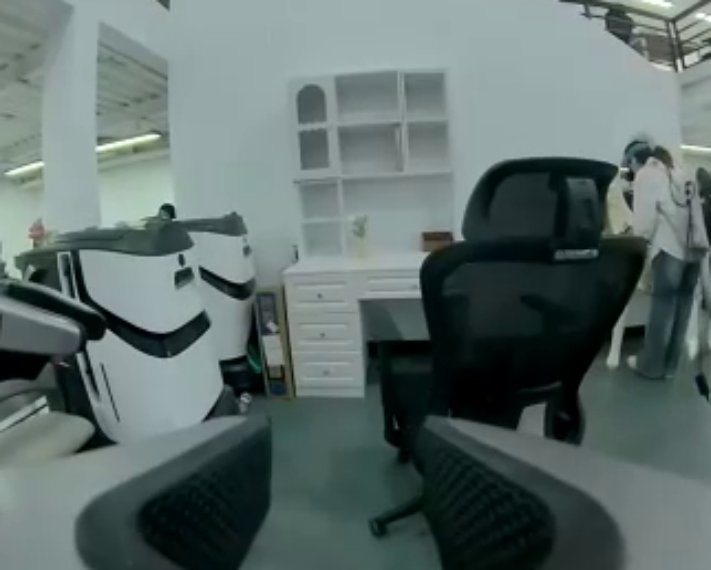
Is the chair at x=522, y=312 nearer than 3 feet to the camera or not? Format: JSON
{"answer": true}
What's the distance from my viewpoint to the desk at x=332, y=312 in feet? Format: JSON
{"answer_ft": 5.8}
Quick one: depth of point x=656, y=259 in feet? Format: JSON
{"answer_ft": 5.3}
